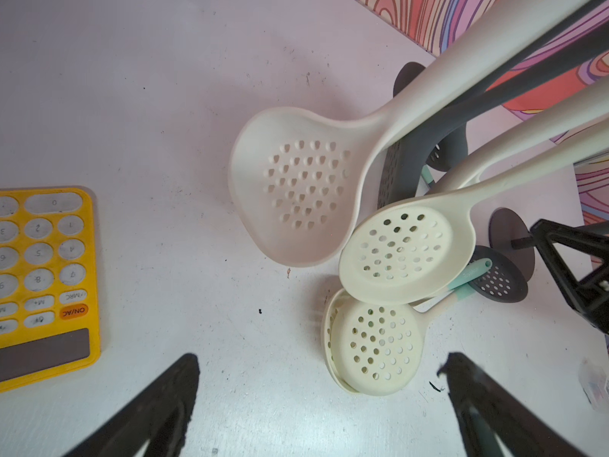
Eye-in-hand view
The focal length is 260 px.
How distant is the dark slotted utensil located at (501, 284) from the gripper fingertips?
About 424 mm.

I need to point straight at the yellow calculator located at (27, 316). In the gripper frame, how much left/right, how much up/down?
Left 217 mm, down 53 mm.

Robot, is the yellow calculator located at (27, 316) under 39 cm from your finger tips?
Yes

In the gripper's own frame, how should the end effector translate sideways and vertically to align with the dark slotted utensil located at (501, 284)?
Right 286 mm, down 175 mm.

